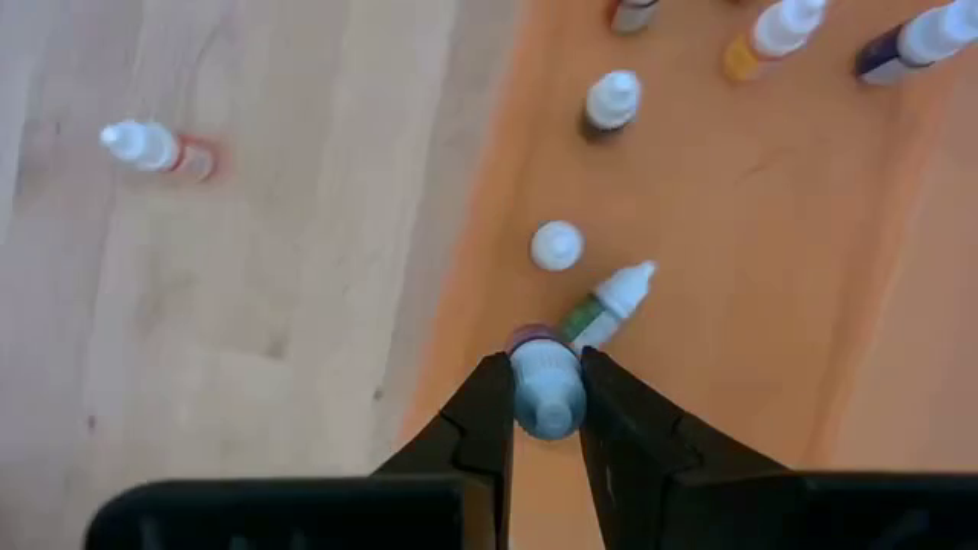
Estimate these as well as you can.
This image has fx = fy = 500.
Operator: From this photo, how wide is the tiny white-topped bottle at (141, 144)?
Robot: Approx. 1.7 cm.
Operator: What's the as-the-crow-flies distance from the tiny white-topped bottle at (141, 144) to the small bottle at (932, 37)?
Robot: Approx. 28.5 cm.
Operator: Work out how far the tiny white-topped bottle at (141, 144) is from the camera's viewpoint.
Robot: Approx. 18.3 cm.
